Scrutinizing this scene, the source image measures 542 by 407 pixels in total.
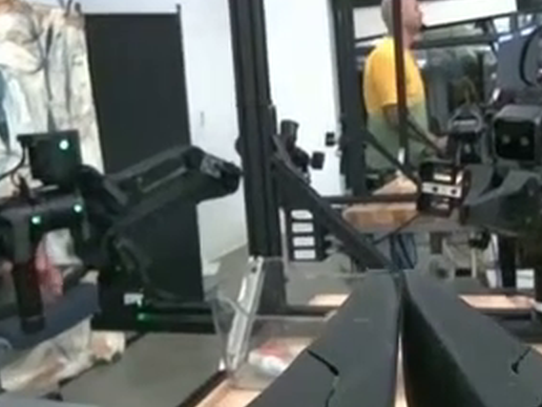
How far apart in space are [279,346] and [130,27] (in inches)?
121.08

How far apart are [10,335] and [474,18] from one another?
3.93m

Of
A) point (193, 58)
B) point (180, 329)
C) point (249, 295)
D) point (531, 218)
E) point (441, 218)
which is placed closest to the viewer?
point (531, 218)

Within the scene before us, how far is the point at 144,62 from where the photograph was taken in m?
3.50

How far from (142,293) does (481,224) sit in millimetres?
553

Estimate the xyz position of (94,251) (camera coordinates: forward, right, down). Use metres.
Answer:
(0.902, -0.241, 0.066)

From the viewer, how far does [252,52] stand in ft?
2.54

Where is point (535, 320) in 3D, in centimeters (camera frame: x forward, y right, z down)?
(71.1, 31.6, 14.0)

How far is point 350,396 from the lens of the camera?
0.06 meters

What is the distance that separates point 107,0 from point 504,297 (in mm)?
3154

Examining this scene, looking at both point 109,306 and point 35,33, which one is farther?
point 35,33

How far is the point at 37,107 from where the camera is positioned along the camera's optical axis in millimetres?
3027

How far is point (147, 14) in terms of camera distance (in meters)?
3.50

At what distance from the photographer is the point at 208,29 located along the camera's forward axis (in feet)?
12.29

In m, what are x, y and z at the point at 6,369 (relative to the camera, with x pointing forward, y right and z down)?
(2.591, -1.025, 0.652)

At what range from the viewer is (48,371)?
2.85 metres

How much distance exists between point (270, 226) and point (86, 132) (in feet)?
8.93

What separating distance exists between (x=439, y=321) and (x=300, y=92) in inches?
150.71

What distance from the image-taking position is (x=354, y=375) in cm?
6.8

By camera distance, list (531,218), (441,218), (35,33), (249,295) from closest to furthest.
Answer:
(531,218) → (441,218) → (249,295) → (35,33)

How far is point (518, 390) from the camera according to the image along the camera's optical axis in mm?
63

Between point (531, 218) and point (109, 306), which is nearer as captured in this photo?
point (531, 218)

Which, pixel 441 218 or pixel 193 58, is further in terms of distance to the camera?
pixel 193 58
